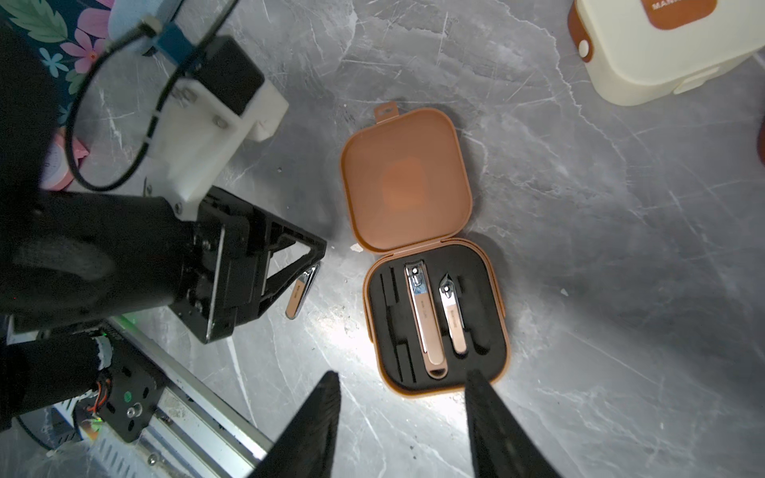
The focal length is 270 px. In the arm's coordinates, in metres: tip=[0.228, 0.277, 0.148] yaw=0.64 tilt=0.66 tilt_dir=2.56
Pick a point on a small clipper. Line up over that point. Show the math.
Small clipper: at (420, 297)
Going straight down, the gripper lands at: (431, 328)
Error right in the picture: about -0.007 m
Error up in the picture: about 0.022 m
Picture right, in the arm's axes = (cos(yaw), sin(yaw)) = (cos(0.64), sin(0.64)) = (0.802, 0.597)
Picture up, in the arm's axes = (-sin(yaw), cos(yaw)) = (-0.597, 0.802)
Move = error right * picture right + error up * picture up = -0.007 * (0.802, 0.597) + 0.022 * (-0.597, 0.802) = (-0.019, 0.013) m
Target = tip + move = (0.228, 0.277) + (-0.019, 0.013) = (0.209, 0.290) m
Length of the move = sqrt((-0.019)^2 + 0.013^2) = 0.023 m
Lined up already (within 0.02 m)? 0.023 >= 0.02, so no
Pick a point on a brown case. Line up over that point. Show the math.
Brown case: at (402, 165)
Going straight down, the gripper lands at: (431, 328)
Error right in the picture: about -0.023 m
Error up in the picture: about 0.128 m
Picture right, in the arm's axes = (cos(yaw), sin(yaw)) = (cos(0.64), sin(0.64)) = (0.802, 0.597)
Picture up, in the arm's axes = (-sin(yaw), cos(yaw)) = (-0.597, 0.802)
Move = error right * picture right + error up * picture up = -0.023 * (0.802, 0.597) + 0.128 * (-0.597, 0.802) = (-0.095, 0.089) m
Target = tip + move = (0.228, 0.277) + (-0.095, 0.089) = (0.133, 0.366) m
Length of the move = sqrt((-0.095)^2 + 0.089^2) = 0.130 m
Lined up already (within 0.02 m)? 0.130 >= 0.02, so no
